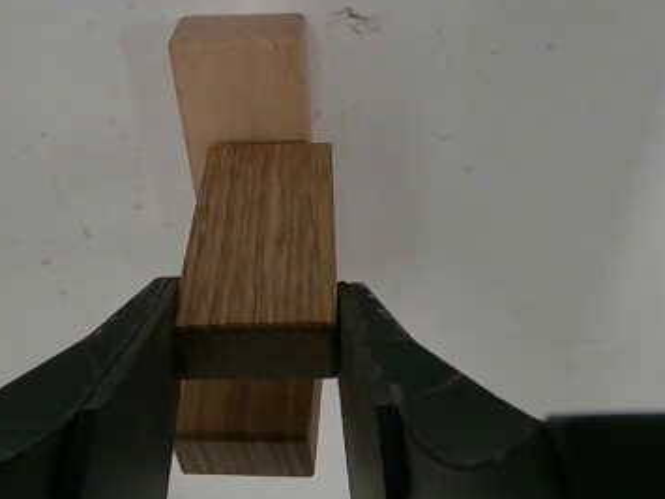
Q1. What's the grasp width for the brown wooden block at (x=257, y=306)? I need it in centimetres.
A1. 2.9 centimetres

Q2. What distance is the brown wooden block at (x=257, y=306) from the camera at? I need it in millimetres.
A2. 132 millimetres

